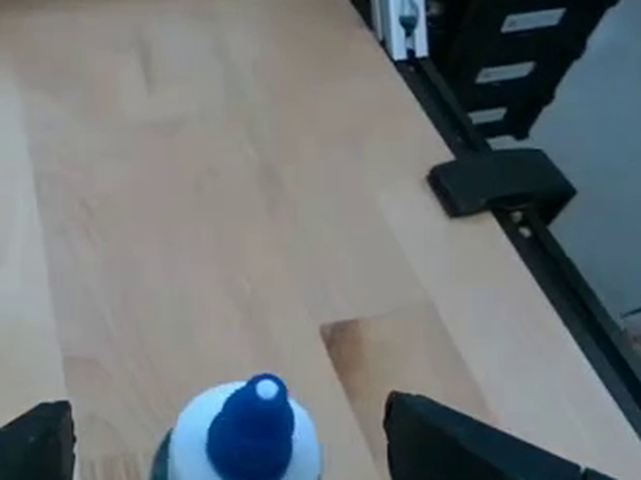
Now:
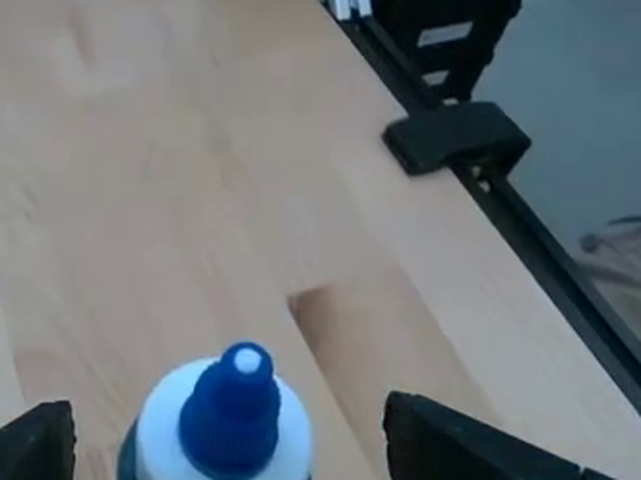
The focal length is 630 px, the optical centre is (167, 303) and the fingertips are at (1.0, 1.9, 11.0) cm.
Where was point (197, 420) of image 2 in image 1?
[222, 435]
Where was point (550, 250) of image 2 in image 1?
[583, 297]
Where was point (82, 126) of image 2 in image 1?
[141, 150]
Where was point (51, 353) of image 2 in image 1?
[97, 360]
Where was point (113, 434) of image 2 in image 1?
[148, 441]
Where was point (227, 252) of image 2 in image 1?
[267, 280]
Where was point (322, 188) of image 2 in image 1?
[363, 225]
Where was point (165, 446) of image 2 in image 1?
[194, 456]
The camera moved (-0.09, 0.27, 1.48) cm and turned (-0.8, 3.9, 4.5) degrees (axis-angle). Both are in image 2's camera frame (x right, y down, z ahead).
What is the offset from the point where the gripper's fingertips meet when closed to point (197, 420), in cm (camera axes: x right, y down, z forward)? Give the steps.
In image 1: (222, 435)
Lens distortion: small, but the shift is too small to rely on once the turn is undone
Estimated depth ≈ 8.5 cm
Right of the camera = (x - centre x) · depth / focal length = (197 - 167) · 8.5 / 630 = 0.4 cm
Down from the camera = (y - centre y) · depth / focal length = (420 - 303) · 8.5 / 630 = 1.6 cm
Offset = (right, down, depth) - fingertips = (0.4, 1.6, 8.5) - (1.0, 1.9, 11.0) = (-0.6, -0.3, -2.5) cm
Would closing now pinch that exact spot? maybe
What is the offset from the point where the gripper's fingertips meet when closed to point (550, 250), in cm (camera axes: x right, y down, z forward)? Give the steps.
In image 1: (583, 297)
Lens distortion: small
Corrected for the turn = (583, 297) rotated by (0.8, -3.9, -4.5) degrees = (522, 259)
Disparity in x = 522 - 550 = -28 px
Pixels from centre = 522 - 167 = 355 px
Depth = (focal length · move right - pixels from centre · move ahead) / disparity = (630 · (-0.09) - 355 · 1.48) / (-28) = (-56.7 - 525.4) / (-28) = -582.1 / (-28) = 20.8 cm
Right of the camera ≈ 12.8 cm
Down from the camera ≈ -1.8 cm
Offset = (right, down, depth) - fingertips = (12.8, -1.8, 20.8) - (1.0, 1.9, 11.0) = (11.8, -3.7, 9.8) cm
Would closing now pinch that exact spot? no
